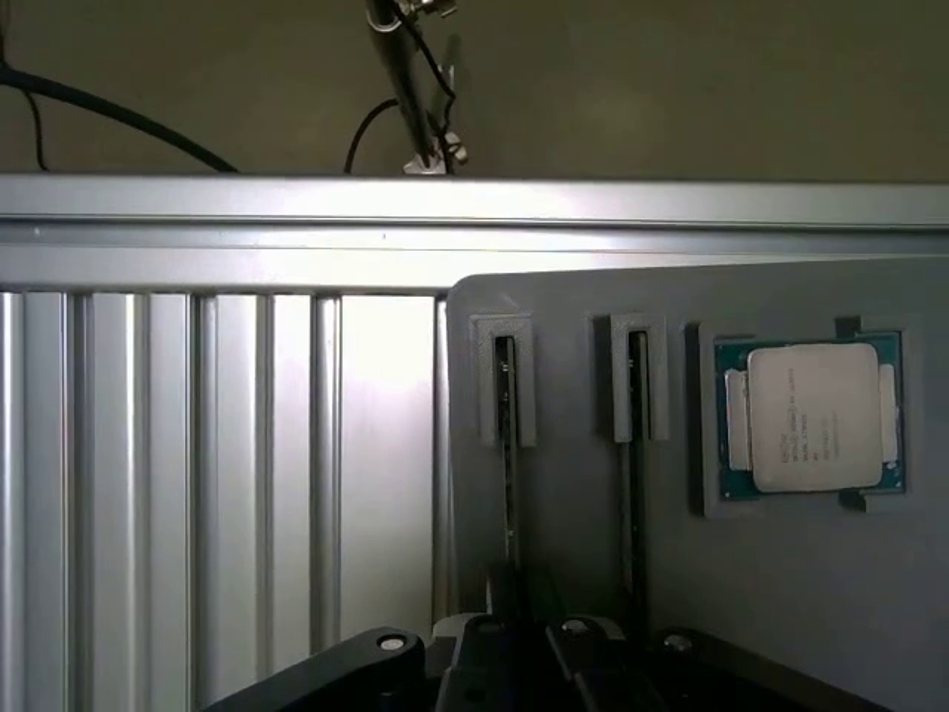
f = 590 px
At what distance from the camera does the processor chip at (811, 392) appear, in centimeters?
Approx. 16.5 cm.
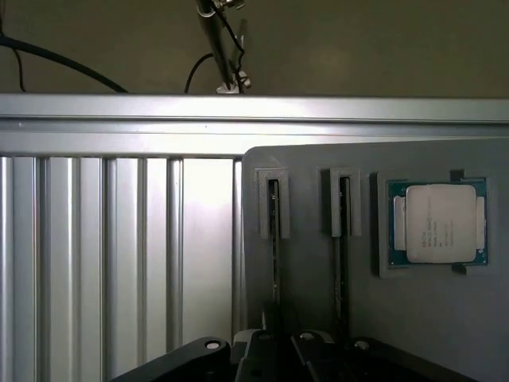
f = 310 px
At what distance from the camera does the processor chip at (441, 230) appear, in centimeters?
Approx. 16.5 cm.
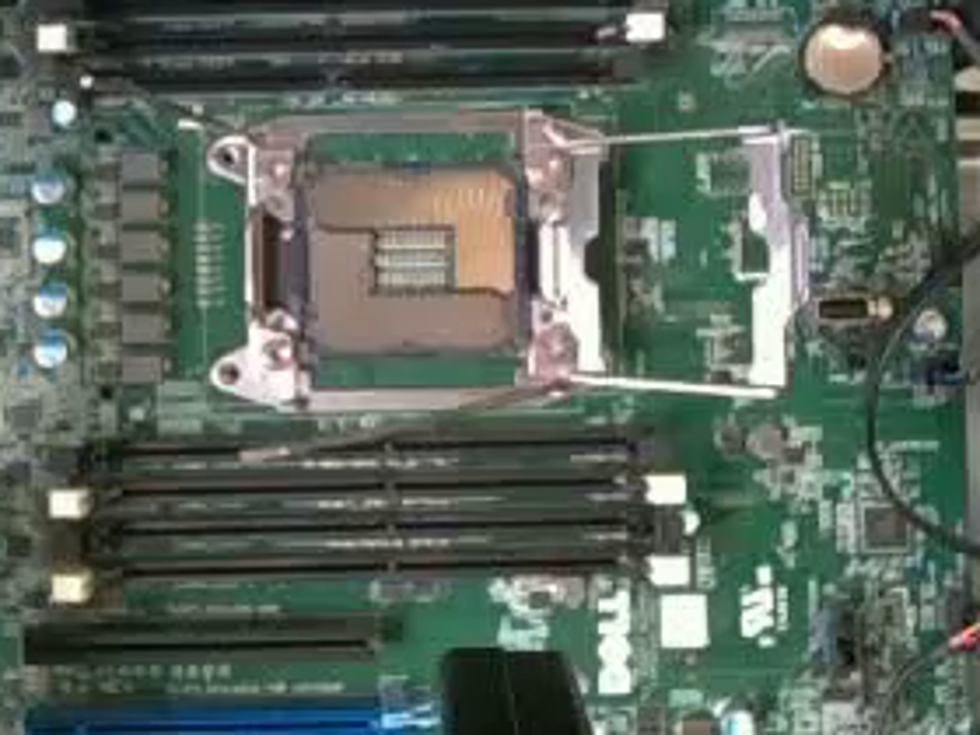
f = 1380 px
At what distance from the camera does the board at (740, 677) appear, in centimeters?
Approx. 35.4 cm.
